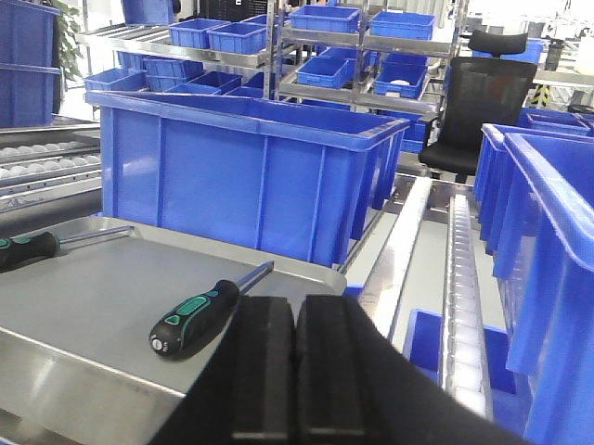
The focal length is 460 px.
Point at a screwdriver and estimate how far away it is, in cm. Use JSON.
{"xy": [187, 324], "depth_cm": 33.8}
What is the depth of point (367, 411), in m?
0.07
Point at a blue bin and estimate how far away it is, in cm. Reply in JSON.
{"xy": [290, 161], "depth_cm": 49.9}
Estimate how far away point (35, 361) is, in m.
0.31
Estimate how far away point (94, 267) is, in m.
0.47
